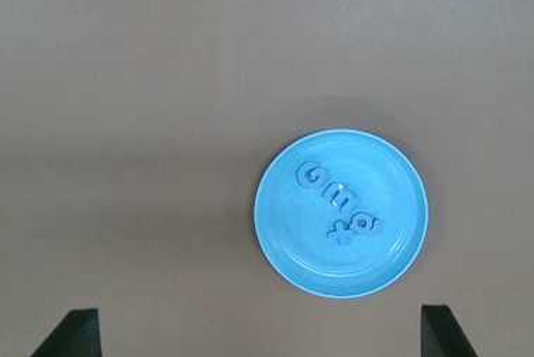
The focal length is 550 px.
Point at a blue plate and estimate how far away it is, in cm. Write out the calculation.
Pixel: (341, 199)
Opposite edges: (254, 213), (427, 213)
Apparent size = 427 - 254 = 173 px
True size ≈ 19.8 cm
Depth = focal length · true size / apparent size = 550 · 19.8 / 173 = 62.9 cm
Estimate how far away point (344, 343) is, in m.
0.662
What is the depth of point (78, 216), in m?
0.657
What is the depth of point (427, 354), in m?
0.138
